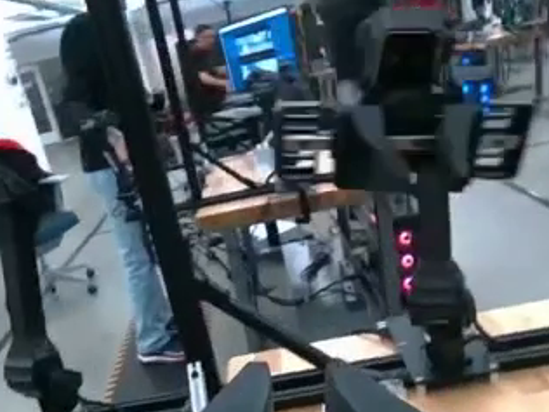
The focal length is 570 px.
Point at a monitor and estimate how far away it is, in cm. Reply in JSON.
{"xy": [256, 40], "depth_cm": 329.8}
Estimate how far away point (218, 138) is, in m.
3.209
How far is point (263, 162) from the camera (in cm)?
243.0
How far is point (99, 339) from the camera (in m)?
3.212
